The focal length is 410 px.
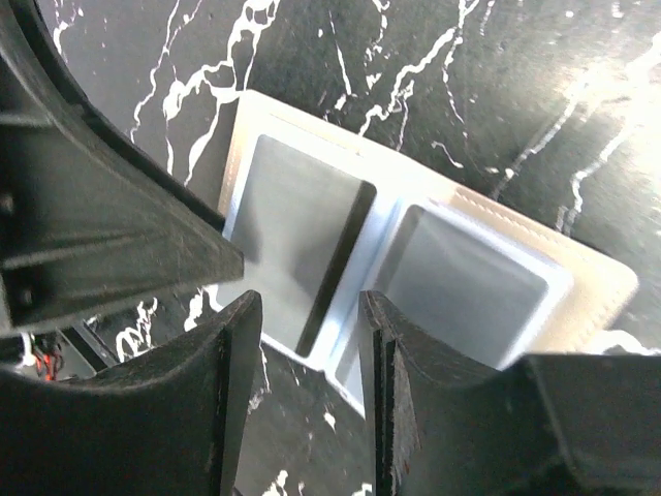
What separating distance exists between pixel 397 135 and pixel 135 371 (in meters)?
0.120

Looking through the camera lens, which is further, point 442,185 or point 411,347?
point 442,185

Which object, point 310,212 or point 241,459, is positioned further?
point 241,459

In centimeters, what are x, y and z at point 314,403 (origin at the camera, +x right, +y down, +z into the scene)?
(-0.8, 7.6, 20.3)

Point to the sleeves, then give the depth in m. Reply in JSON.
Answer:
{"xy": [298, 217], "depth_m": 0.163}

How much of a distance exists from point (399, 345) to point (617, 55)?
0.107 m

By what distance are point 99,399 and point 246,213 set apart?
136 mm

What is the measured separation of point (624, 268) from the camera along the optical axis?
0.411 feet

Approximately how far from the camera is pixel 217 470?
0.092 meters

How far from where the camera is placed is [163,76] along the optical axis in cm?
20.4

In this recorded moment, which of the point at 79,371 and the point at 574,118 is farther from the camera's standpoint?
the point at 79,371

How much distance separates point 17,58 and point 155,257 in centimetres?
6.9

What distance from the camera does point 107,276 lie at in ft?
0.461

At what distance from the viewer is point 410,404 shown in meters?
0.076

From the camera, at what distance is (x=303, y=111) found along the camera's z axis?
0.170 meters

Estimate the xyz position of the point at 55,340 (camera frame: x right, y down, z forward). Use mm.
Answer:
(-220, 70, 320)

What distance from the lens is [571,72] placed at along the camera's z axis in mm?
123

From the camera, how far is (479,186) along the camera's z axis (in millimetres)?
143
